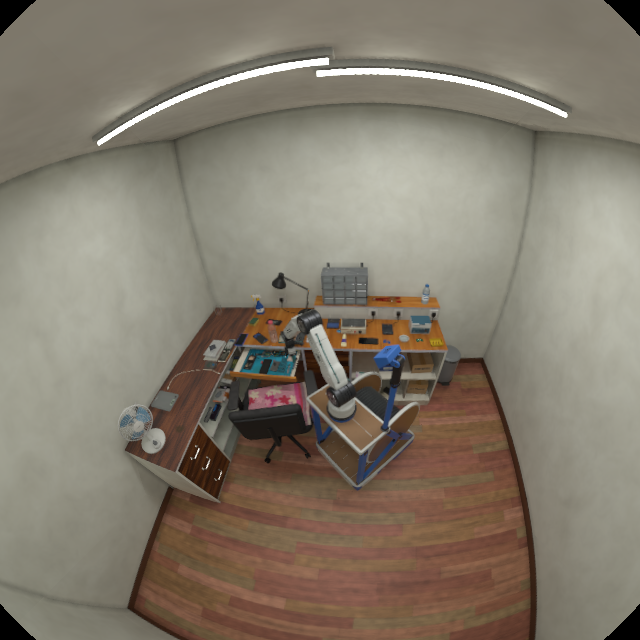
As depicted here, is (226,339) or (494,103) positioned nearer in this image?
(494,103)

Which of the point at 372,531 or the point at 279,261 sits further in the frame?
the point at 279,261

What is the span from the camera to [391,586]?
3.501ft

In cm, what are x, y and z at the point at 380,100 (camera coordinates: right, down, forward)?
(42.2, -153.1, 130.5)

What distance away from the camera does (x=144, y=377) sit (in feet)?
5.376

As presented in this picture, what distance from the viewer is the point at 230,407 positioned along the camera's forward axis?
5.940ft

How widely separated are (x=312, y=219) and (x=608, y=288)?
223.6cm

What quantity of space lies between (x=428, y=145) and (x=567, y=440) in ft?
7.806

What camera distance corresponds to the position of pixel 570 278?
46.48 inches

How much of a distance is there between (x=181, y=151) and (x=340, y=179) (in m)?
1.457

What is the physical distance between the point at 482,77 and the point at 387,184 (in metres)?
1.237

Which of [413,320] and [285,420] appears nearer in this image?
[285,420]

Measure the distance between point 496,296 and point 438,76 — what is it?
2.173 m

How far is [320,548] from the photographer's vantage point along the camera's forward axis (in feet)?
4.544

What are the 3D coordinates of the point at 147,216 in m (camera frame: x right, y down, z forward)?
(-1.342, -0.805, 1.582)

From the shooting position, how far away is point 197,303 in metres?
2.386

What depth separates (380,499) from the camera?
167.6cm

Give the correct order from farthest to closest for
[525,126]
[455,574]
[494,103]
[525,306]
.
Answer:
[525,306] > [525,126] > [455,574] > [494,103]

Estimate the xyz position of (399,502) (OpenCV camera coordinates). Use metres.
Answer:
(0.633, 1.454, 1.629)

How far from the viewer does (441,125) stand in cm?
139.7

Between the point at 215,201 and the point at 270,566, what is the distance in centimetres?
303.3

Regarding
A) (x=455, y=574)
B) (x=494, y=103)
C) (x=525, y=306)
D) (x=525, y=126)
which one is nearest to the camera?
(x=494, y=103)

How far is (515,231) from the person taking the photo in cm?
175.8
